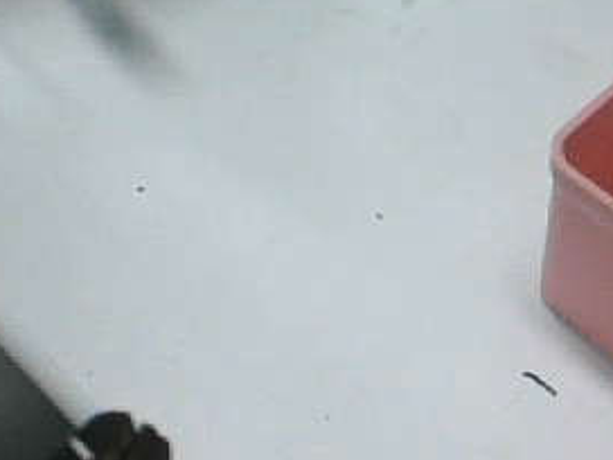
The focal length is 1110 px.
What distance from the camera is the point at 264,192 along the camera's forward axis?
0.498m

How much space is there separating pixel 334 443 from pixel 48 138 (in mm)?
195

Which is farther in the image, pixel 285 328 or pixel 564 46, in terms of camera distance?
pixel 564 46

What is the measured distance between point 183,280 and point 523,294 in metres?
0.144

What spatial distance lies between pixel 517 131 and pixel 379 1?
105 millimetres

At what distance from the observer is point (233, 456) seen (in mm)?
433

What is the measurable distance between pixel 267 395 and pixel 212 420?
2.3 centimetres

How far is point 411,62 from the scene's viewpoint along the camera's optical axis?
1.768 ft

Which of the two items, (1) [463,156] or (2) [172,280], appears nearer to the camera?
(2) [172,280]

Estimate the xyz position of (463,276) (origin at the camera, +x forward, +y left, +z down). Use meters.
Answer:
(0.474, -0.067, 0.020)

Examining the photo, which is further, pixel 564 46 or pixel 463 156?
pixel 564 46

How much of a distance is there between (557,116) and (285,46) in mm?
137

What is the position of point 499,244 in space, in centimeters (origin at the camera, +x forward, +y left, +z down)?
(48.2, -8.4, 0.6)

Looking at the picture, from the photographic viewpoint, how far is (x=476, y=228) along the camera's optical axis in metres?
0.486

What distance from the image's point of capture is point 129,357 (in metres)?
0.455

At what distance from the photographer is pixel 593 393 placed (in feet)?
1.456

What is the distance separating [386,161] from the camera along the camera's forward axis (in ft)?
1.662

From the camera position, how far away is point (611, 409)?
0.440m

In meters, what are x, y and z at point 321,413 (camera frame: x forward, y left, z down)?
(0.441, -0.006, 0.072)

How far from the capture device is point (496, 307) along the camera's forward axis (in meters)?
0.465

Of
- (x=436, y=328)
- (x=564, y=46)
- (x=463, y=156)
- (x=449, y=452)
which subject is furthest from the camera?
(x=564, y=46)

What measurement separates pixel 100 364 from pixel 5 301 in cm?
5.0

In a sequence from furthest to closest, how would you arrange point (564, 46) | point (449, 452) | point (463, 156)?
point (564, 46) → point (463, 156) → point (449, 452)
